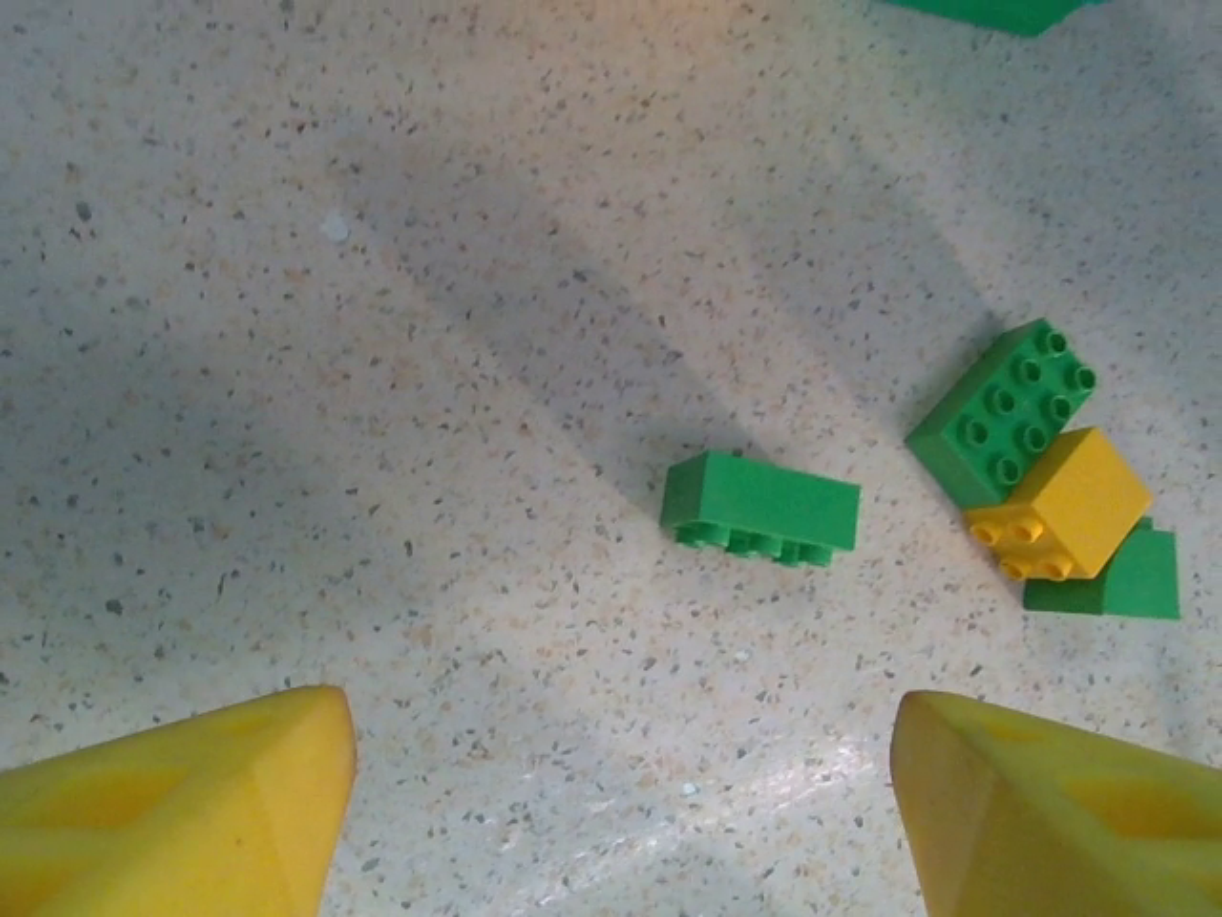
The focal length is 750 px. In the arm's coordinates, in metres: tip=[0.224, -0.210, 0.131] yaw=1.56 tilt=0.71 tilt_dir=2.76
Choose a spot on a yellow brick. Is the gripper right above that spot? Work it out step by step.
Yellow brick: pixel (1066, 516)
Where the gripper would land: (492, 653)
Error right in the picture ≈ 0.171 m
Error up in the picture ≈ 0.041 m
Picture right, in the arm's axes = (cos(yaw), sin(yaw)) = (cos(1.56), sin(1.56)) = (0.011, 1.000)
Picture up, in the arm's axes = (-sin(yaw), cos(yaw)) = (-1.000, 0.011)
Move = error right × picture right + error up × picture up = 0.171 × (0.011, 1.000) + 0.041 × (-1.000, 0.011) = (-0.039, 0.171) m
Target = tip + move = (0.224, -0.210) + (-0.039, 0.171) = (0.185, -0.039) m
Length of the move = √((-0.039)² + 0.171²) = 0.175 m
Lined up (within 0.02 m)? 0.175 ≥ 0.02, so no
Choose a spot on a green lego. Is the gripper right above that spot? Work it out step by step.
Green lego: pixel (749, 507)
Where the gripper would land: (492, 653)
Error right in the picture ≈ 0.063 m
Error up in the picture ≈ 0.041 m
Picture right, in the arm's axes = (cos(yaw), sin(yaw)) = (cos(1.56), sin(1.56)) = (0.011, 1.000)
Picture up, in the arm's axes = (-sin(yaw), cos(yaw)) = (-1.000, 0.011)
Move = error right × picture right + error up × picture up = 0.063 × (0.011, 1.000) + 0.041 × (-1.000, 0.011) = (-0.040, 0.063) m
Target = tip + move = (0.224, -0.210) + (-0.040, 0.063) = (0.184, -0.147) m
Length of the move = √((-0.040)² + 0.063²) = 0.075 m
Lined up (within 0.02 m)? 0.075 ≥ 0.02, so no
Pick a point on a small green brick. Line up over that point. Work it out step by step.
Small green brick: pixel (1138, 583)
Where the gripper would land: (492, 653)
Error right in the picture ≈ 0.199 m
Error up in the picture ≈ 0.021 m
Picture right, in the arm's axes = (cos(yaw), sin(yaw)) = (cos(1.56), sin(1.56)) = (0.011, 1.000)
Picture up, in the arm's axes = (-sin(yaw), cos(yaw)) = (-1.000, 0.011)
Move = error right × picture right + error up × picture up = 0.199 × (0.011, 1.000) + 0.021 × (-1.000, 0.011) = (-0.019, 0.199) m
Target = tip + move = (0.224, -0.210) + (-0.019, 0.199) = (0.205, -0.011) m
Length of the move = √((-0.019)² + 0.199²) = 0.200 m
Lined up before the move (within 0.02 m)? 0.200 ≥ 0.02, so no
